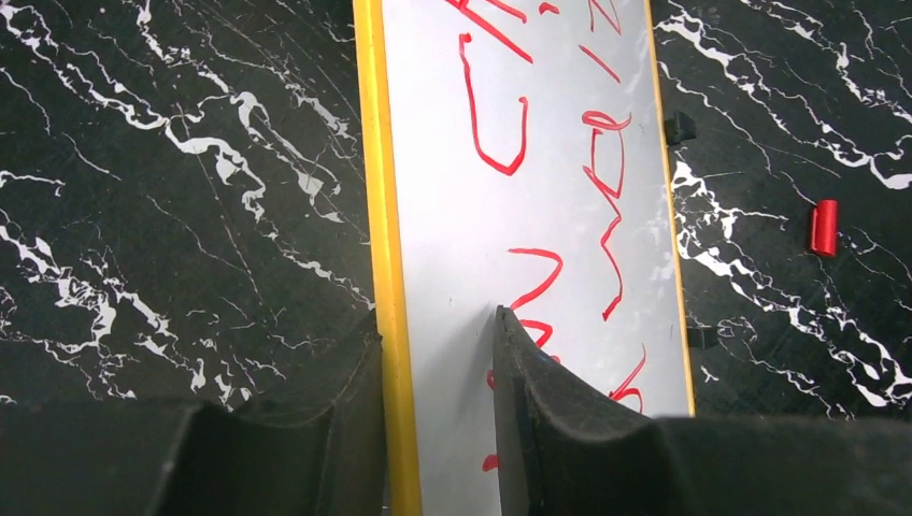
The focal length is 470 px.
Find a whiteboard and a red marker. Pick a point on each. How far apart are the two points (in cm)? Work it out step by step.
Whiteboard: at (530, 151), depth: about 17.6 cm
Red marker: at (825, 212), depth: about 34.6 cm
Difference across the image: about 25.3 cm
Depth difference = 34.6 - 17.6 = 17.0 cm
Distance = sqrt(difference across the image^2 + depth difference^2) = sqrt(25.3^2 + 17.0^2) = 30.5 cm
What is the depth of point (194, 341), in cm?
32.7
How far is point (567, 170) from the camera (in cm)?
19.8
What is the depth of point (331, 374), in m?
0.09
